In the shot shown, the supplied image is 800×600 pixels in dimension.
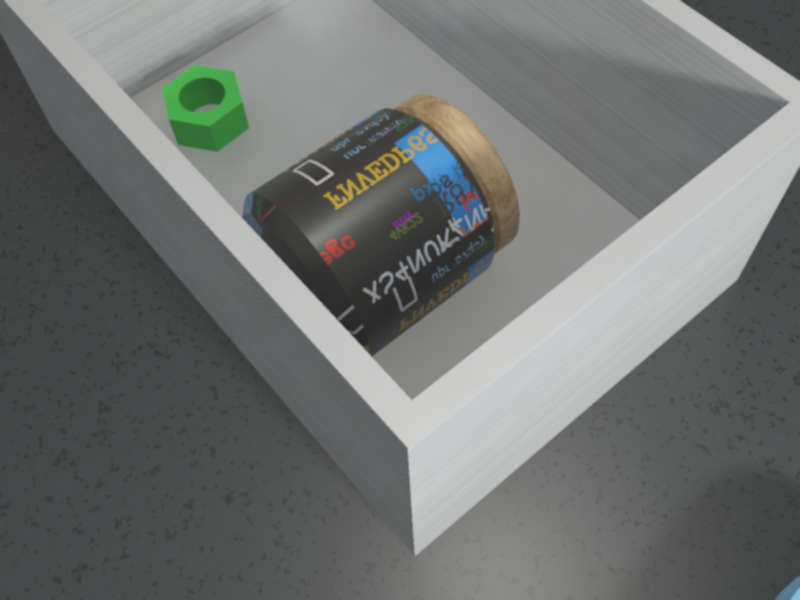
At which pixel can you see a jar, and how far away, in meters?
[390, 216], 0.353 meters

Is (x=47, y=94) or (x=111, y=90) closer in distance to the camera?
(x=111, y=90)

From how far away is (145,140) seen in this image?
32.8 cm

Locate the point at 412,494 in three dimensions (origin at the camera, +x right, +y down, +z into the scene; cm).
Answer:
(0.4, 6.5, 30.3)

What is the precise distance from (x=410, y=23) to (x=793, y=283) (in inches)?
9.68

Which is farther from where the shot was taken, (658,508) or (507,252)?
(507,252)

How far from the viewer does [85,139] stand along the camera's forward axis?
416 mm

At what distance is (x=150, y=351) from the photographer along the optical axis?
0.420 m

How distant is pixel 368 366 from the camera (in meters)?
0.279

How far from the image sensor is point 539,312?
28.7 centimetres

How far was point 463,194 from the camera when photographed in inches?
14.31

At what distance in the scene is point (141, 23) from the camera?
0.468 metres

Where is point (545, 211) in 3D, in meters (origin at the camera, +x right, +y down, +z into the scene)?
(0.072, -0.044, 0.450)

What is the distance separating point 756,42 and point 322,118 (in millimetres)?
245

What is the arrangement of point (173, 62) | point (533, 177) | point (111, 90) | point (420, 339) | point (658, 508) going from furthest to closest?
point (173, 62) → point (533, 177) → point (420, 339) → point (658, 508) → point (111, 90)

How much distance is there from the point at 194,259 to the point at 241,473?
0.094 meters

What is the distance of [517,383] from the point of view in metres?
0.297

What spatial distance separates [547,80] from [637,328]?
14.3 centimetres
